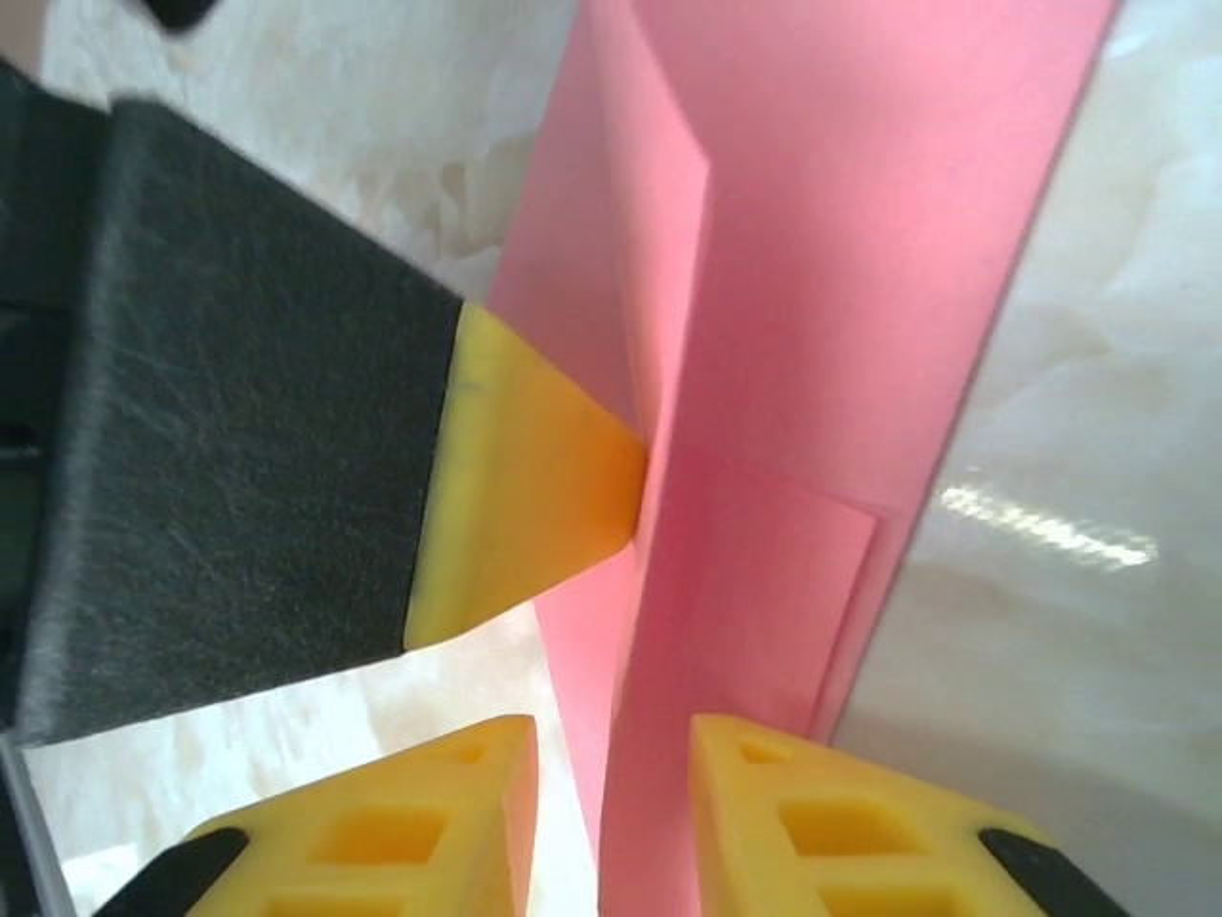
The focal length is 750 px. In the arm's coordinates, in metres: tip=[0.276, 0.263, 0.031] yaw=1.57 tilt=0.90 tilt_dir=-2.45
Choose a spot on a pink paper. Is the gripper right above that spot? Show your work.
Pink paper: at (778, 199)
Where the gripper would land: (693, 733)
Error right in the image: about 0.019 m
Error up in the image: about 0.075 m
Image right, in the arm's axes = (cos(yaw), sin(yaw)) = (cos(1.57), sin(1.57)) = (0.001, 1.000)
Image up, in the arm's axes = (-sin(yaw), cos(yaw)) = (-1.000, 0.001)
Move = error right * image right + error up * image up = 0.019 * (0.001, 1.000) + 0.075 * (-1.000, 0.001) = (-0.075, 0.019) m
Goal = tip + move = (0.276, 0.263) + (-0.075, 0.019) = (0.201, 0.282) m
Length of the move = sqrt((-0.075)^2 + 0.019^2) = 0.077 m
Lined up (within 0.02 m)? 0.077 >= 0.02, so no
